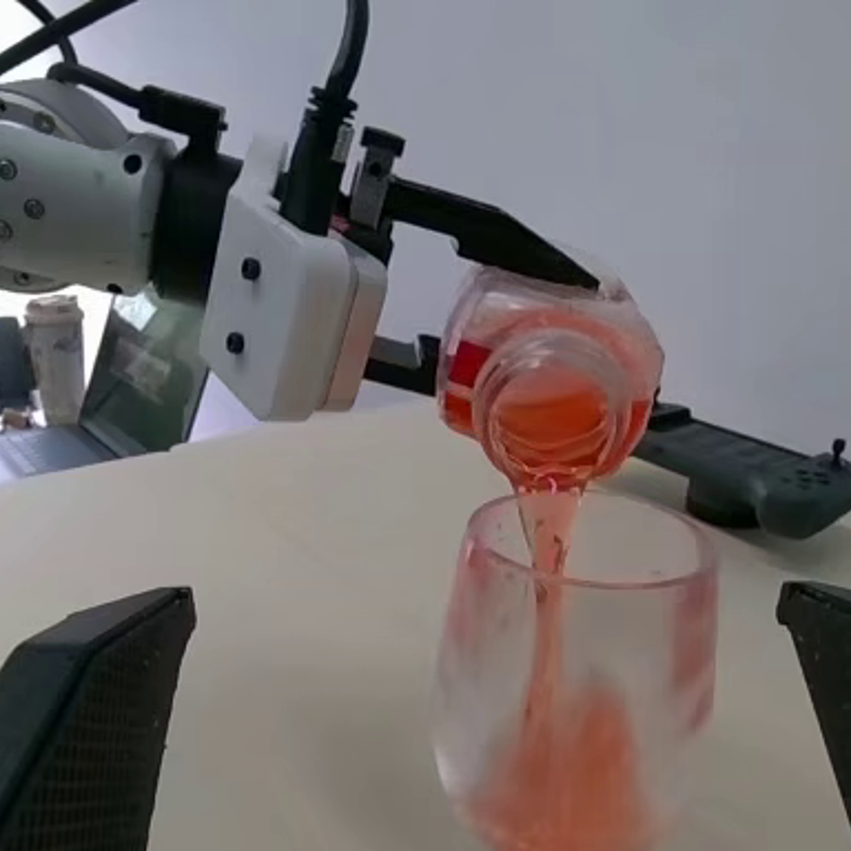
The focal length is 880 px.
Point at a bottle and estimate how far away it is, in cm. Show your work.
Pixel: (548, 375)
Endpoints: (439, 376), (656, 384)
Span in pixels = √((656 - 439)² + (384 - 376)²) = 217 px
True span ≈ 6.0 cm
Distance from the camera = focal length · true span / span in pixels = 880 · 6.0 / 217 = 24.3 cm
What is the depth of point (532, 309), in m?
0.238
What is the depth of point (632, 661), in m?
0.187
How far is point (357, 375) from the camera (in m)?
0.231
